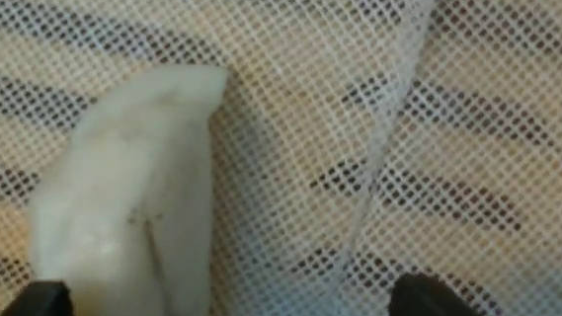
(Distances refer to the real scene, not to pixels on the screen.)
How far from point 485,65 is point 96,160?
0.057 m

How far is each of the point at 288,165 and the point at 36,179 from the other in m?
0.040

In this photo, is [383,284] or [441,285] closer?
[441,285]

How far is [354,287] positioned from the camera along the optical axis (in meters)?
0.138

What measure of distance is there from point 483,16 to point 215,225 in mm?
50

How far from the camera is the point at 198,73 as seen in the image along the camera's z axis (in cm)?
13.2

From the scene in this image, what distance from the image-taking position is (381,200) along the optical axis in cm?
13.7

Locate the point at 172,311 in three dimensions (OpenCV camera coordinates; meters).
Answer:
(-0.015, 0.022, 0.126)

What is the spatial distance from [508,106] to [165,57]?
0.166 ft

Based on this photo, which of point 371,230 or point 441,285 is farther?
point 371,230

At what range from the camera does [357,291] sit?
138mm

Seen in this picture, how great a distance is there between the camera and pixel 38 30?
13.7cm

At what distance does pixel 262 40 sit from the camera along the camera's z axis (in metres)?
0.135

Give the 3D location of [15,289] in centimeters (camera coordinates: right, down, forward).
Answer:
(-4.2, 2.1, 14.1)

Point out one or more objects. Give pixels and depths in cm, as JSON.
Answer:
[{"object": "whitish dumpling", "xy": [133, 216], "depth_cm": 11.8}]

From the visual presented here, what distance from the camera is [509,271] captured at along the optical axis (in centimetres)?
13.5

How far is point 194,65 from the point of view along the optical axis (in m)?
0.133
